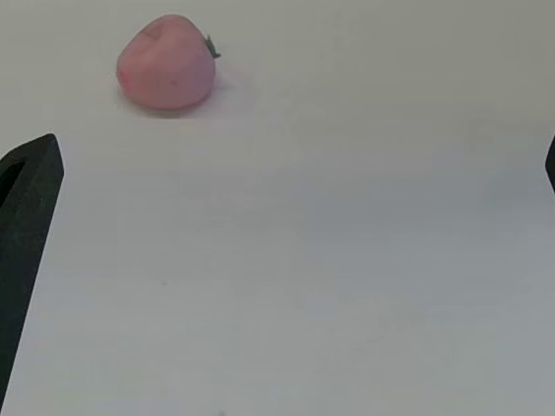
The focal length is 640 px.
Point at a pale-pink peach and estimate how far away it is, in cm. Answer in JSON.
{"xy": [167, 69], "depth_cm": 40.5}
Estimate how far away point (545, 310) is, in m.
0.300
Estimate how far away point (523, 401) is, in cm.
26.6
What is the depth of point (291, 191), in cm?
36.1
